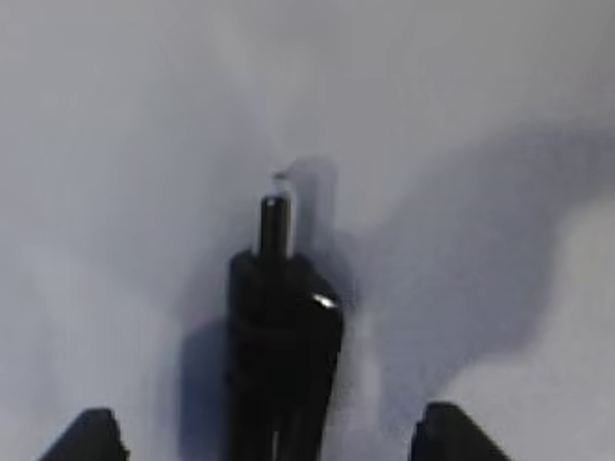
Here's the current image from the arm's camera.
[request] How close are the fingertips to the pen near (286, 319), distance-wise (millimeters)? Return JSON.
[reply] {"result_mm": 16}
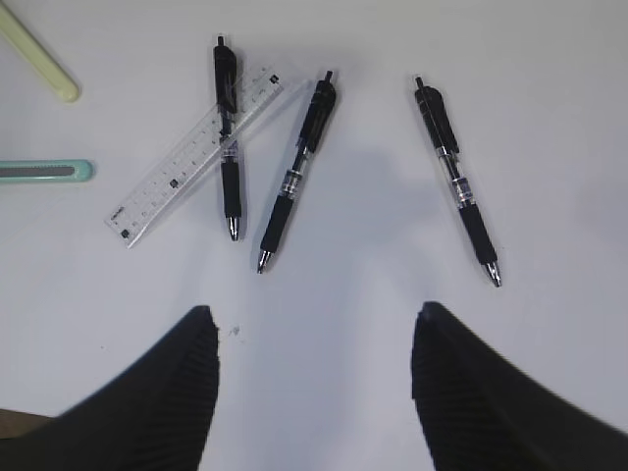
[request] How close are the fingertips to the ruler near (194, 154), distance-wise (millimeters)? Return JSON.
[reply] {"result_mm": 241}
